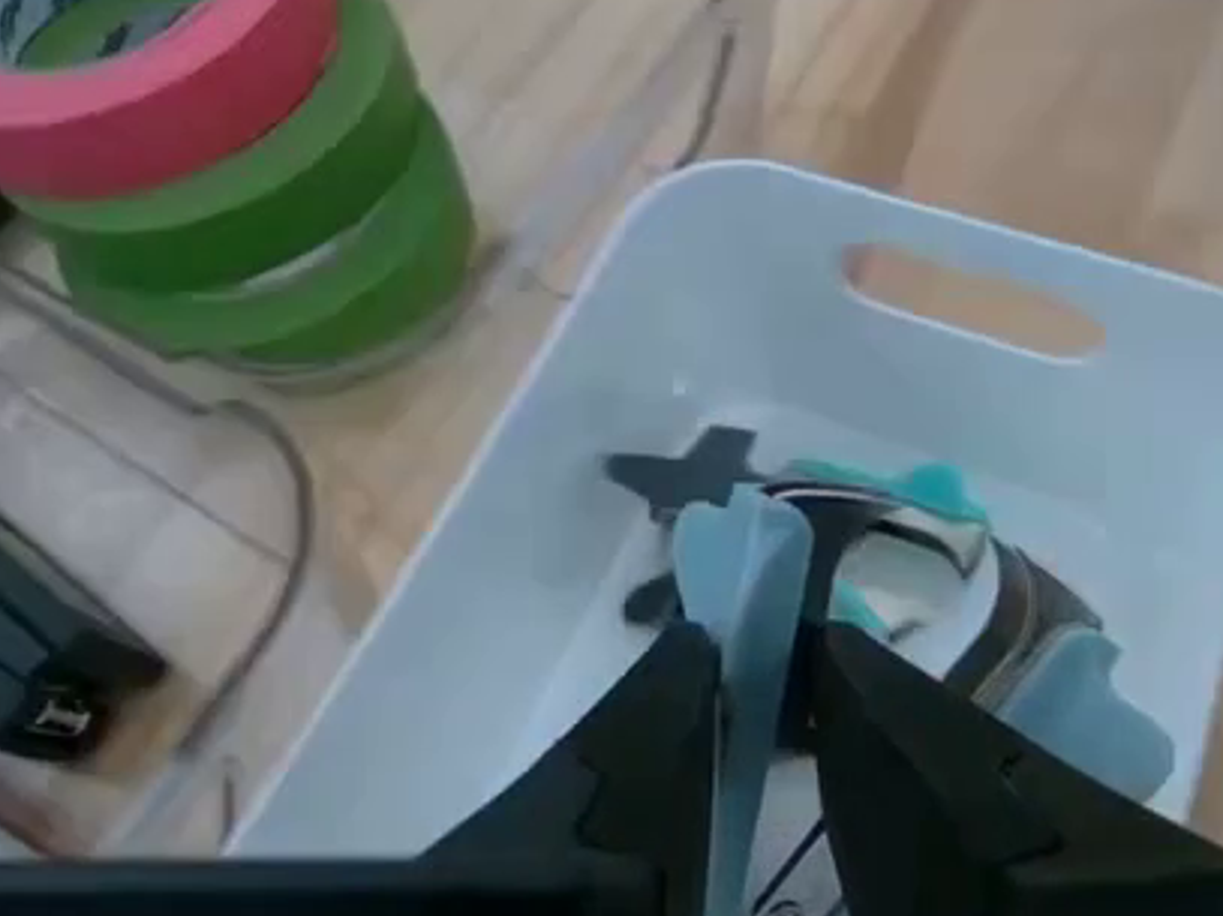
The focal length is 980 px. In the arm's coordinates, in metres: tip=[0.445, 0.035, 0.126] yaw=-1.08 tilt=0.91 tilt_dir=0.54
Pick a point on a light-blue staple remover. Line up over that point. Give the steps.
Light-blue staple remover: pixel (749, 584)
Spot straight below the gripper: (770, 675)
Gap right in the picture ~ -0.002 m
Gap up in the picture ~ 0.008 m
Picture right, in the arm's axes = (cos(yaw), sin(yaw)) = (cos(-1.08), sin(-1.08)) = (0.471, -0.882)
Picture up, in the arm's axes = (-sin(yaw), cos(yaw)) = (0.882, 0.471)
Move = gap right * picture right + gap up * picture up = -0.002 * (0.471, -0.882) + 0.008 * (0.882, 0.471) = (0.006, 0.006) m
New position = tip + move = (0.445, 0.035) + (0.006, 0.006) = (0.451, 0.041) m
Length of the move = sqrt(0.006**2 + 0.006**2) = 0.008 m
Lined up to begin with (within 0.02 m)? 0.008 < 0.02, so yes
